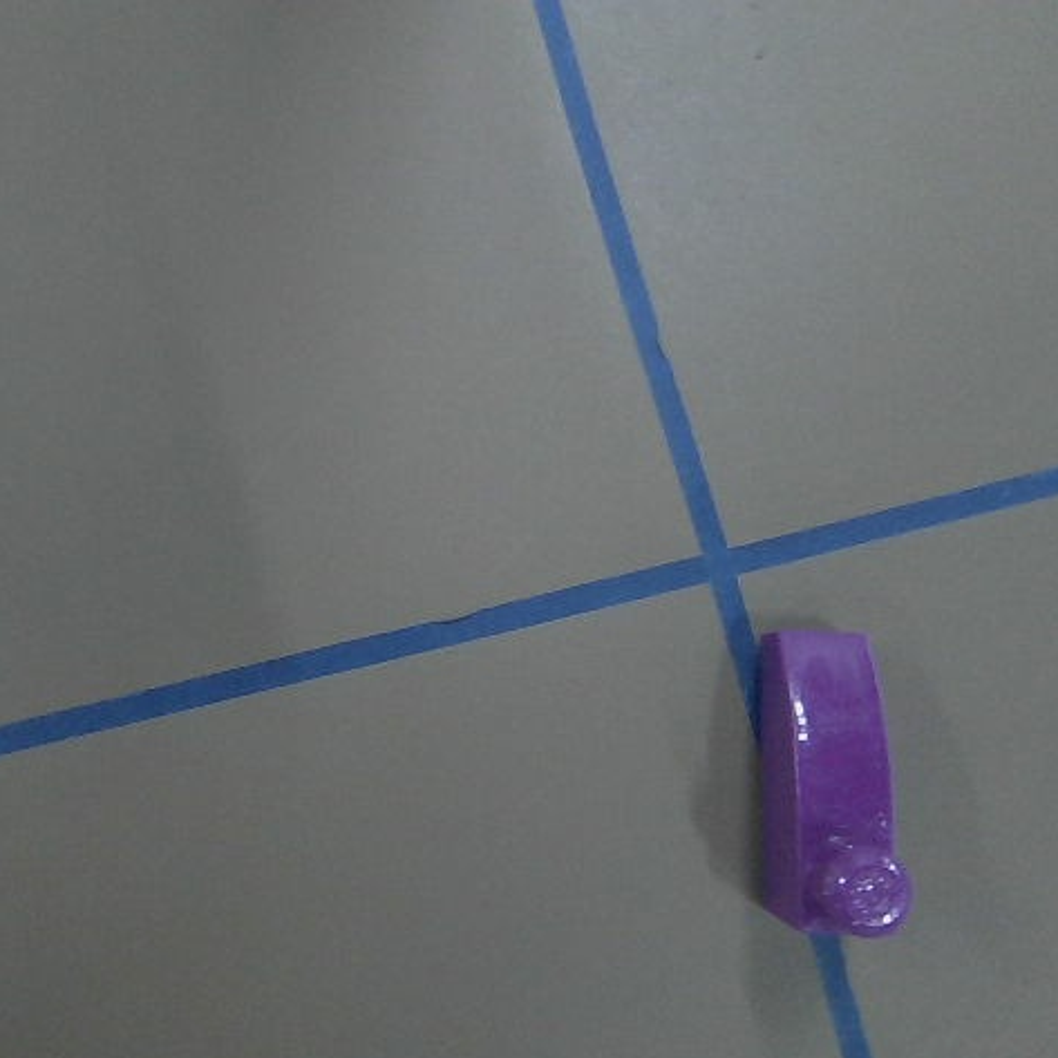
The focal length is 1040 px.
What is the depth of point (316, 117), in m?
0.393
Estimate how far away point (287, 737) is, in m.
0.359
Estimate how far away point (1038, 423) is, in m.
0.382
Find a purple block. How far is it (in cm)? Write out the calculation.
Position in the image: (835, 877)
Edge pixels: (828, 634), (840, 934)
Size in the image = √((840 − 828)² + (934 − 634)²) = 300 px
Actual size ≈ 9.3 cm
Depth = focal length × actual size ÷ size in the image = 1040 × 9.3 ÷ 300 = 32.2 cm
